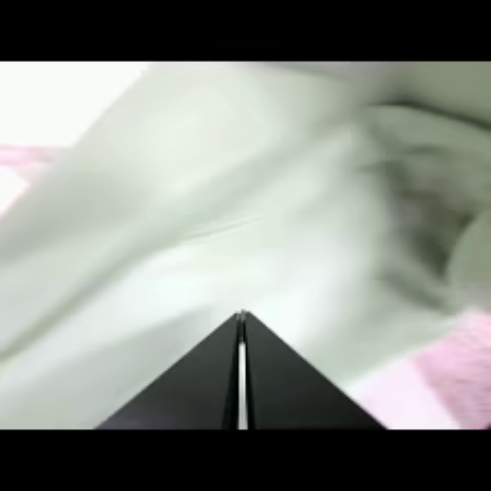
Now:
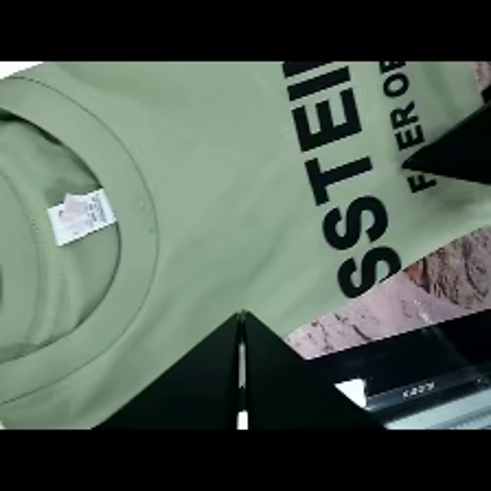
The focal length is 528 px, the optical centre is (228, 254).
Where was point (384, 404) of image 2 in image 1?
out of view
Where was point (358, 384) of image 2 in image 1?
out of view
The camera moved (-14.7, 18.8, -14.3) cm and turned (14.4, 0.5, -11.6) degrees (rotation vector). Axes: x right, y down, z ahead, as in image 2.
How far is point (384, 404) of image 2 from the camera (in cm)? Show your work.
Same point in image 1: out of view, so can't triangulate
Estimated depth ≈ 37.6 cm
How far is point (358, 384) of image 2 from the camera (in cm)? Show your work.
Same point in image 1: out of view, so can't triangulate
Estimated depth ≈ 36.7 cm
